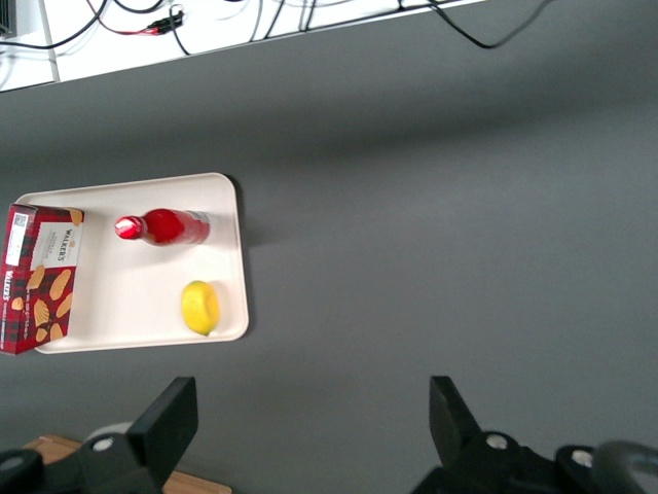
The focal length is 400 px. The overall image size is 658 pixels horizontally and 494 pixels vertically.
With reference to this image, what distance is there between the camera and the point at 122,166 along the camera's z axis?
64.5 cm

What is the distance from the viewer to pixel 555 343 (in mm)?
607

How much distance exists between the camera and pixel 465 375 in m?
0.618

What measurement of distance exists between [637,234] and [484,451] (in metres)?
0.662

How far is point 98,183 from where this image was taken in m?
0.649

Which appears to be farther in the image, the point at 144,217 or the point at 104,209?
the point at 104,209

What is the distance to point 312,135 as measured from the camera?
62.2 centimetres

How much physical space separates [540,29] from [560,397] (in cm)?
56.5

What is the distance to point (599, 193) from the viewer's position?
1.953ft

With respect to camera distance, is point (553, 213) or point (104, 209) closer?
point (553, 213)

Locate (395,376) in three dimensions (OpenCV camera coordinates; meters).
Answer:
(0.097, 0.203, 0.625)

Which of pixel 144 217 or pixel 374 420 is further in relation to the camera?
pixel 374 420

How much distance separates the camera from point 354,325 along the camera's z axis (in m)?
0.627

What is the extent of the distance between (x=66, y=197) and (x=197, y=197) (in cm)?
22.7

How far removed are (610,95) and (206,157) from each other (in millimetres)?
628

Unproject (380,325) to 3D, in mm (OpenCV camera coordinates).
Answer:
(74, 123, 624)

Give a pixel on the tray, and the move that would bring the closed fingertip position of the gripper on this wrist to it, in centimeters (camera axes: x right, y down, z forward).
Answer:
(123,293), offset (-33.8, 2.4, 49.8)

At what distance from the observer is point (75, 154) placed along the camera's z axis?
2.132 ft
